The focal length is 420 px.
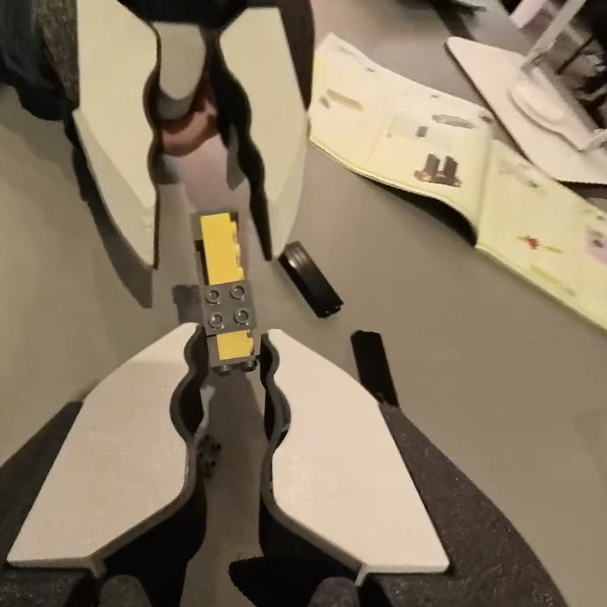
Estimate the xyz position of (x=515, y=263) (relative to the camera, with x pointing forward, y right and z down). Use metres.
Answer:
(0.371, 0.162, -0.027)

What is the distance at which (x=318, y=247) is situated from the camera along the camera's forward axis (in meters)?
0.28

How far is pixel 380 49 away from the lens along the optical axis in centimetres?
48.5

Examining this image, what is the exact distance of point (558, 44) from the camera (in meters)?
3.59

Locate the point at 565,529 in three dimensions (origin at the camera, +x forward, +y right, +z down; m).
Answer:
(0.244, 0.144, 0.129)

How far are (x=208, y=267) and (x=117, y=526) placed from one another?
87mm

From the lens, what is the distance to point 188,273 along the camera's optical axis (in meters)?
0.22

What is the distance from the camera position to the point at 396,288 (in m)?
0.29

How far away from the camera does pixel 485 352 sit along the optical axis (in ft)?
0.98

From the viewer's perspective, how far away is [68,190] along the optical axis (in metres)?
0.21

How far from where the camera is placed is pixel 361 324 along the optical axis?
0.26 m

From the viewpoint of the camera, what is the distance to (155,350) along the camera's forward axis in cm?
10.6

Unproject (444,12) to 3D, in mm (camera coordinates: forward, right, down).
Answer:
(630, 168, -362)
